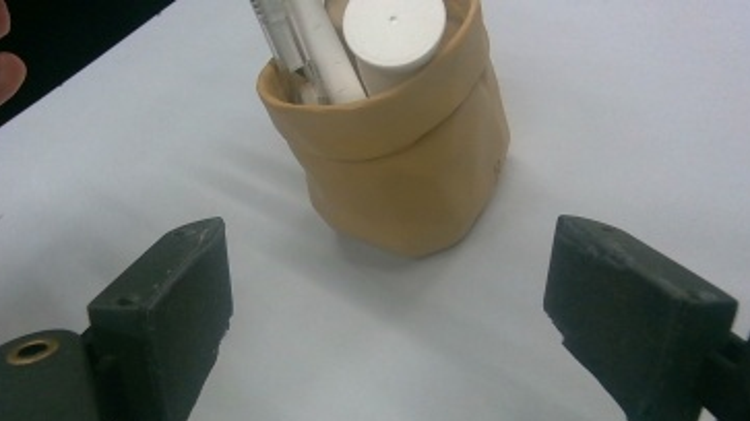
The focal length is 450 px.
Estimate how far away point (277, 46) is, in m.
0.148
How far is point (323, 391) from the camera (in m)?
0.157
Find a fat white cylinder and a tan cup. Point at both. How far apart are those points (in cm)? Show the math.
Fat white cylinder: pixel (391, 27), depth: about 11.5 cm
Tan cup: pixel (401, 151), depth: about 13.5 cm
Gap across the image: about 2.8 cm
Depth gap = 13.5 - 11.5 = 2.0 cm
Total distance = sqrt(gap across the image^2 + depth gap^2) = sqrt(2.8^2 + 2.0^2) = 3.4 cm
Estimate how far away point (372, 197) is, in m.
0.149
